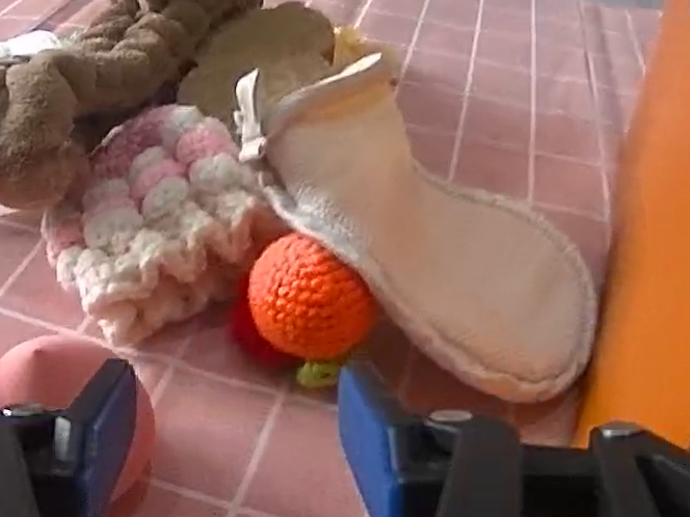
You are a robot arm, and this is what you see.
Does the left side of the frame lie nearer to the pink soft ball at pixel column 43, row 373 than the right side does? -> Yes.
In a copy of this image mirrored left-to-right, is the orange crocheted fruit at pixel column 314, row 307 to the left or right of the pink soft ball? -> Left.
